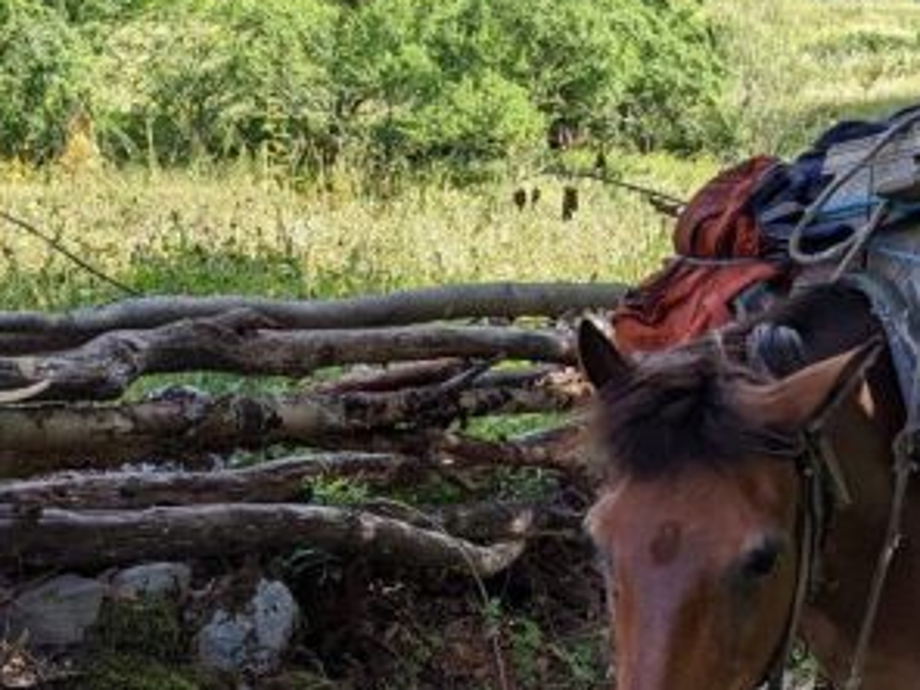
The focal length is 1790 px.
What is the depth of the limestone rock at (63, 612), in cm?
477.7
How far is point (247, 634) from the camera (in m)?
4.95
